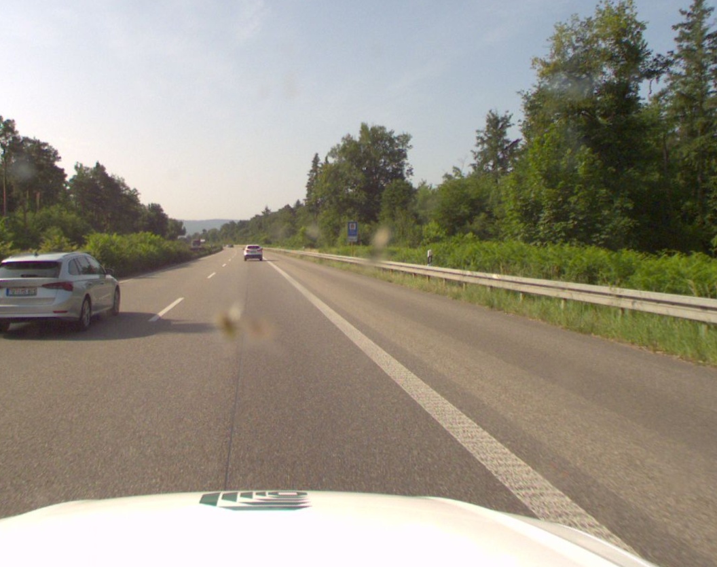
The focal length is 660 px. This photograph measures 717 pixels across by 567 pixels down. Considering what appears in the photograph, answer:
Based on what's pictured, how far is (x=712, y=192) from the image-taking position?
73944 mm

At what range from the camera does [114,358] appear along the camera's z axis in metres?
8.52

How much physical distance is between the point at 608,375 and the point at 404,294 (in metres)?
11.9

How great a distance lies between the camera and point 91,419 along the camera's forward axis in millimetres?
5553

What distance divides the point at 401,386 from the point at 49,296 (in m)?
5.69

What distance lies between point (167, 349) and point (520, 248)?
1278 centimetres

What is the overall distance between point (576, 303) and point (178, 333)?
717 centimetres

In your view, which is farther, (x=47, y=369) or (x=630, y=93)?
(x=630, y=93)

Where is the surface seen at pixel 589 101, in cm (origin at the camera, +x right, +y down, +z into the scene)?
(1441, -1179, 4546)

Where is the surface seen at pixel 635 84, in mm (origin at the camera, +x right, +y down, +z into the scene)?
(18355, -13588, 48409)

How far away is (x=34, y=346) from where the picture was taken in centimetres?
958

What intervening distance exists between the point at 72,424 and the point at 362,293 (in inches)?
611

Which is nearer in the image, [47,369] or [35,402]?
[35,402]

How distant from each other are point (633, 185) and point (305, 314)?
39.0 meters

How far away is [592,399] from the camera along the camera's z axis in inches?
269

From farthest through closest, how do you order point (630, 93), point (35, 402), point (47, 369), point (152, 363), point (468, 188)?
point (468, 188) > point (630, 93) > point (152, 363) > point (47, 369) > point (35, 402)

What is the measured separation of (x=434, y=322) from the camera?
12928 mm

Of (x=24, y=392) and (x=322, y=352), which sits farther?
(x=322, y=352)

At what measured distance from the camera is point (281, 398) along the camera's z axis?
256 inches

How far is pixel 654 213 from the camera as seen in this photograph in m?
51.3

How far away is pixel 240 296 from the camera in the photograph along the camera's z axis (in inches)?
761

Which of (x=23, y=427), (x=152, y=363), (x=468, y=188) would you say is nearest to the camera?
(x=23, y=427)

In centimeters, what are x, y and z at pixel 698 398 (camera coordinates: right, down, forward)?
(308, 104, 694)
